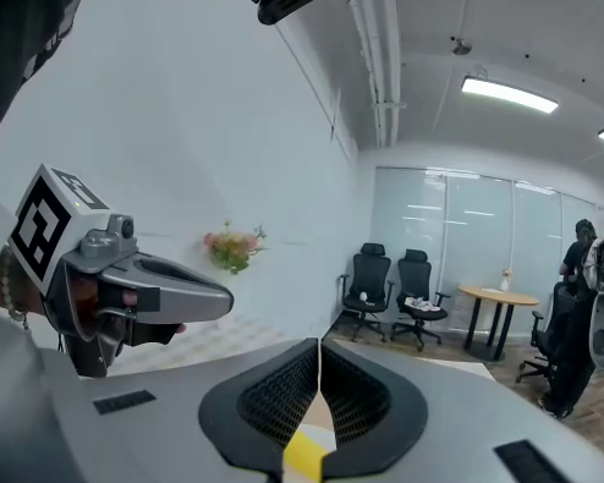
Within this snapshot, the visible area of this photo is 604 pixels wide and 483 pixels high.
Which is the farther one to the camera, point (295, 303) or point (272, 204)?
point (295, 303)

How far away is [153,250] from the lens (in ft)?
1.399

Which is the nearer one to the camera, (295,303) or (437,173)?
(295,303)

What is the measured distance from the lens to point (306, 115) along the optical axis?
102.1 cm

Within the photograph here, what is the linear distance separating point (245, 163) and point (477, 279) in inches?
109.33

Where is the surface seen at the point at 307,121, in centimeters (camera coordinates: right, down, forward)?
(1.9, -74.1, 104.4)

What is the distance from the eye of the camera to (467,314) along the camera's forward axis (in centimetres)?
177.6

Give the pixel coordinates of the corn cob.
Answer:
(303, 456)

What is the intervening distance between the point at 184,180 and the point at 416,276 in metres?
2.353

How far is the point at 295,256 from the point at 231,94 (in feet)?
2.792

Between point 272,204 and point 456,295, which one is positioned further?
point 456,295

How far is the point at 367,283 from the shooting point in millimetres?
2134

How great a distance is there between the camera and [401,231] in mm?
2195

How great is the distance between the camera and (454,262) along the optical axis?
189.7 centimetres

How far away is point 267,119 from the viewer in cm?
74.5

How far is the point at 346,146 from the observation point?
179.1cm

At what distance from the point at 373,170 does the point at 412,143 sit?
0.686 meters

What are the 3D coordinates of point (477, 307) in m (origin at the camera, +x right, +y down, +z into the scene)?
(1.878, 0.721, 1.431)
